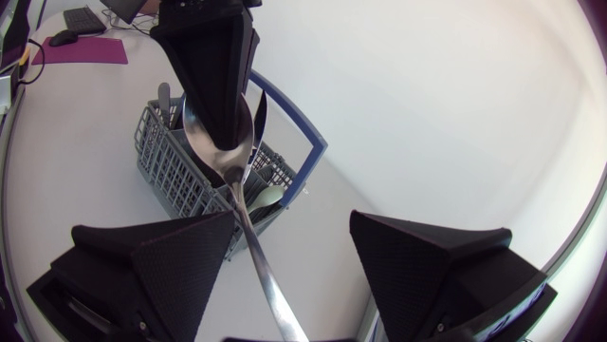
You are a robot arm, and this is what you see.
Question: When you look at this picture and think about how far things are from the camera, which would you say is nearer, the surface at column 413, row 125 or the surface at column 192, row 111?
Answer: Going with the surface at column 192, row 111.

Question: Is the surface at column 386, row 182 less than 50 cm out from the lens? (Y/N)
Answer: N

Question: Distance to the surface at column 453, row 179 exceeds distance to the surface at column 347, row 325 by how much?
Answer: By about 29.6 cm.

